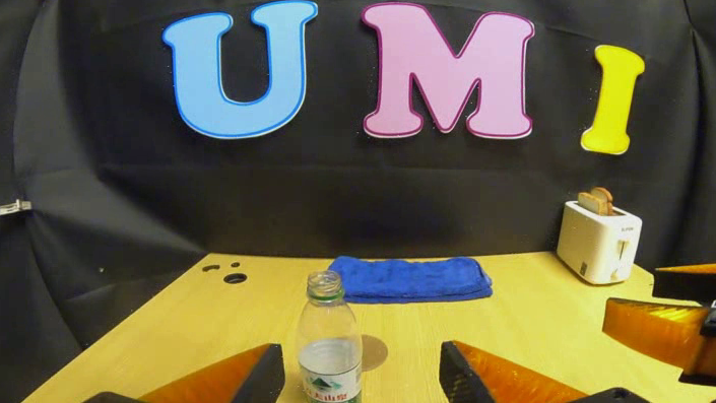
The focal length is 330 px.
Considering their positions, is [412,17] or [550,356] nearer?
[550,356]

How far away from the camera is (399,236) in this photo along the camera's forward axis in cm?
72.4

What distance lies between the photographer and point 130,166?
2.125 ft

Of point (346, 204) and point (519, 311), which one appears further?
point (346, 204)

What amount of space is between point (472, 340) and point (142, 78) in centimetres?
89.1

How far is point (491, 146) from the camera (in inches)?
25.16

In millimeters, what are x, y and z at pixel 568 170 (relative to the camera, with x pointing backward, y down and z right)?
(-647, -83, 496)

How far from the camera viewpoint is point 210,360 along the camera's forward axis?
411mm

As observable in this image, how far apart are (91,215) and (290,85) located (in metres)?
0.614

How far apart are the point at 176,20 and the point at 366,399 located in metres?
0.871

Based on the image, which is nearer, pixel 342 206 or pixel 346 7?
pixel 346 7

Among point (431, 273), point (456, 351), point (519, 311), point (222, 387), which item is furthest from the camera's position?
point (431, 273)

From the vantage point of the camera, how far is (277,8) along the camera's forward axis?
52.7cm

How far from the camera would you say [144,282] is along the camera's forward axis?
694 millimetres

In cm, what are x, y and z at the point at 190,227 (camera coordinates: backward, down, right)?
(-72.7, 7.5, -41.5)

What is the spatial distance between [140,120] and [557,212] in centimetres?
102.6

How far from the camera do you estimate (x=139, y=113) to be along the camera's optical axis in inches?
23.60

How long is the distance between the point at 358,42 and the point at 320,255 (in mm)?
538

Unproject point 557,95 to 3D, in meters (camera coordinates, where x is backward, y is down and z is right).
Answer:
(-0.583, -0.262, 0.440)

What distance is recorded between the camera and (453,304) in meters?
0.577

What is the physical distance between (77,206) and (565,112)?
1188mm

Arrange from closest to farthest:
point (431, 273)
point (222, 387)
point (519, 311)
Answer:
point (222, 387), point (519, 311), point (431, 273)

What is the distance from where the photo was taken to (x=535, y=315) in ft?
1.653
